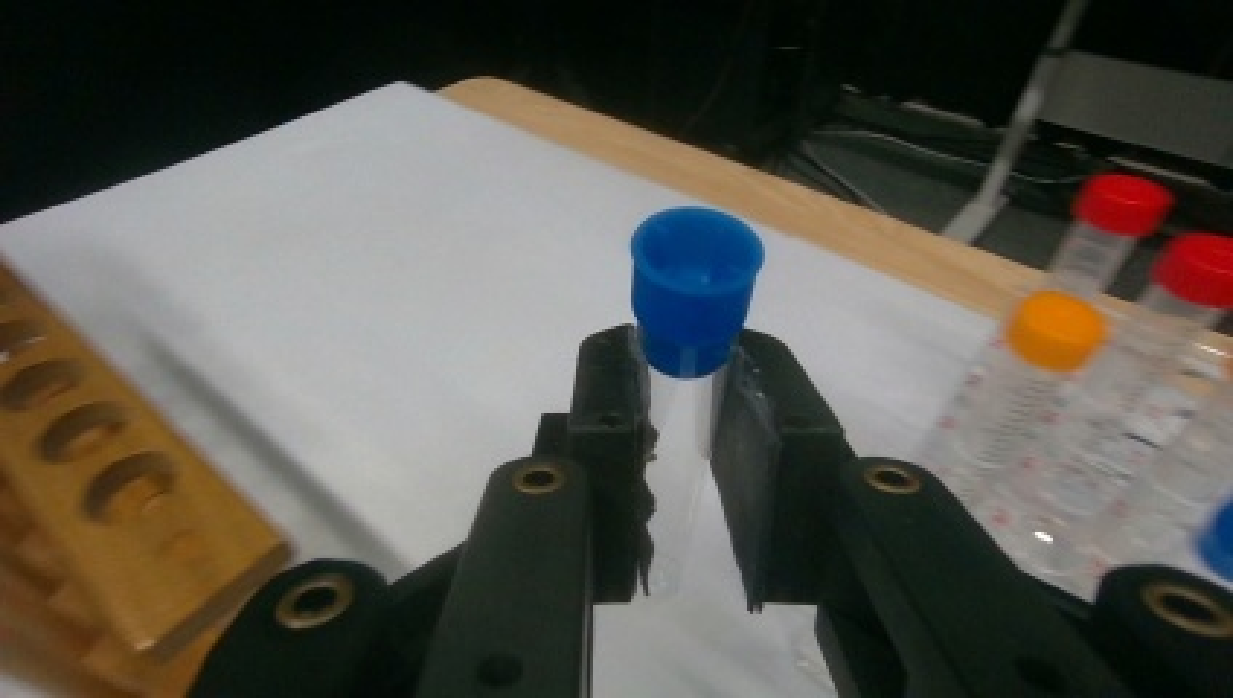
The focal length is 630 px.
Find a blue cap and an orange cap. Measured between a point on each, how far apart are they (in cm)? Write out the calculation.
Blue cap: at (696, 248), depth ~ 6.8 cm
Orange cap: at (1054, 333), depth ~ 15.7 cm
Gap across the image ~ 10.1 cm
Depth gap = 15.7 - 6.8 = 8.9 cm
Total distance = sqrt(gap across the image**2 + depth gap**2) = sqrt(10.1**2 + 8.9**2) = 13.5 cm
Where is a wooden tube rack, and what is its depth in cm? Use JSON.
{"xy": [138, 548], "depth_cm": 15.2}
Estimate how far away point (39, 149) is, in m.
0.718
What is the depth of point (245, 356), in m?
0.324
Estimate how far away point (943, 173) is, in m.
1.754
